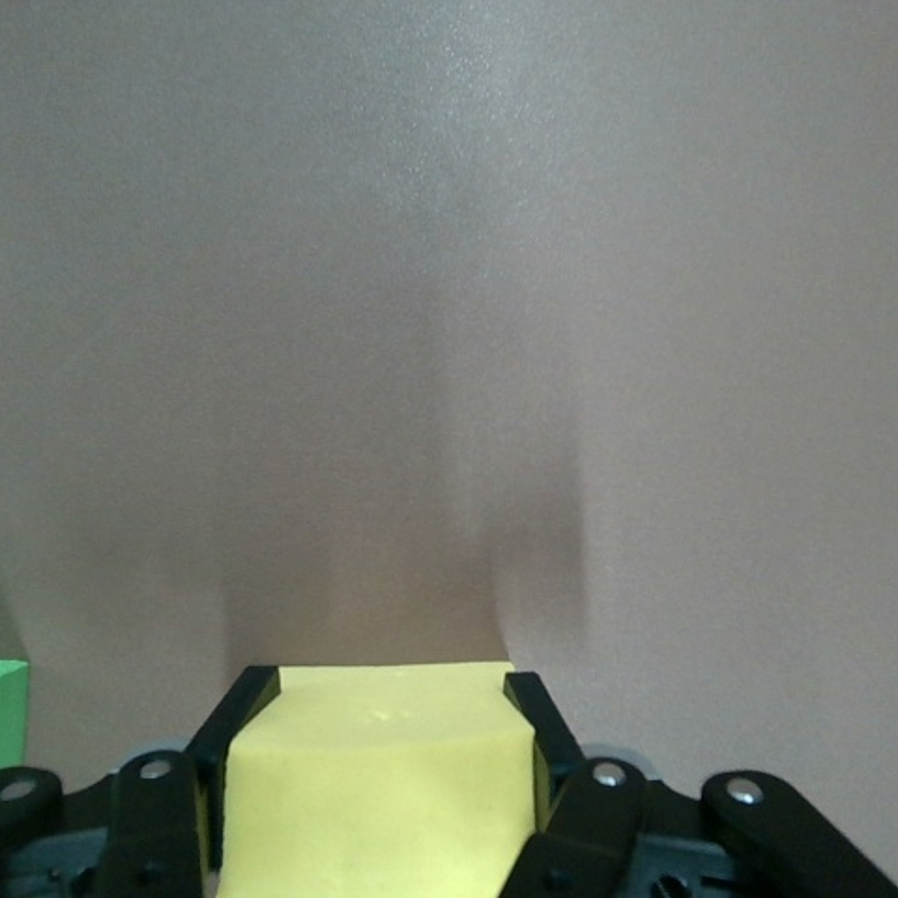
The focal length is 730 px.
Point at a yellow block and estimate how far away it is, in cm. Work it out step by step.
Pixel: (380, 781)
Edges: (227, 780), (532, 780)
Span in pixels = 532 - 227 = 305 px
Actual span ≈ 5.2 cm
Depth = focal length × actual span / span in pixels = 730 × 5.2 / 305 = 12.4 cm
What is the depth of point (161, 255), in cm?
18.1
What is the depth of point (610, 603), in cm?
18.4
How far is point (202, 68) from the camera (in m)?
0.183
